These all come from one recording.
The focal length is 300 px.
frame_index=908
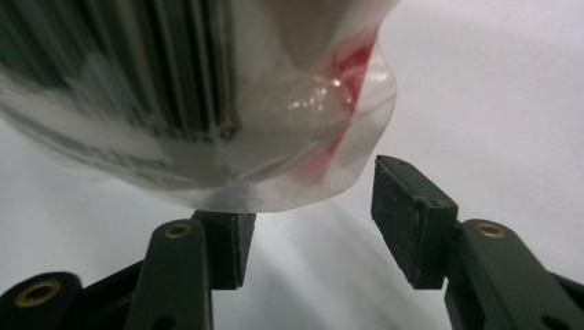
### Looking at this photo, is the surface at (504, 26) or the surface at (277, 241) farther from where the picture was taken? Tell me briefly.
The surface at (504, 26) is more distant.

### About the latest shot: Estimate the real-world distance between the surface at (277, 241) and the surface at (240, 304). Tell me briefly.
About 2.8 centimetres, straight-line.

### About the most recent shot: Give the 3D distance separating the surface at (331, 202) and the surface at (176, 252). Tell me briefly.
It's about 7.9 centimetres.

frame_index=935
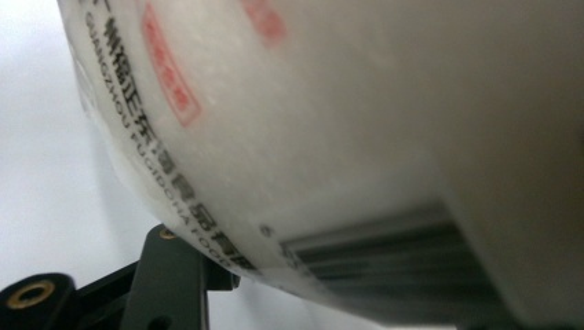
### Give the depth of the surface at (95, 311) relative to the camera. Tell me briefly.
The camera is 6.8 centimetres from the surface at (95, 311).

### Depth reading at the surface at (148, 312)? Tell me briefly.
Estimated at 5.7 centimetres.

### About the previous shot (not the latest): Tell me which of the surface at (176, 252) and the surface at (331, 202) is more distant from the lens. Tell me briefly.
The surface at (331, 202) is further.

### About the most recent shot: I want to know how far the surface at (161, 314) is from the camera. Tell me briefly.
Its depth is about 5.7 centimetres.

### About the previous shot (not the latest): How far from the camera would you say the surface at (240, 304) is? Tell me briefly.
11.2 centimetres from the camera.

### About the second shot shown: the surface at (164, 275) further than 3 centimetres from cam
yes

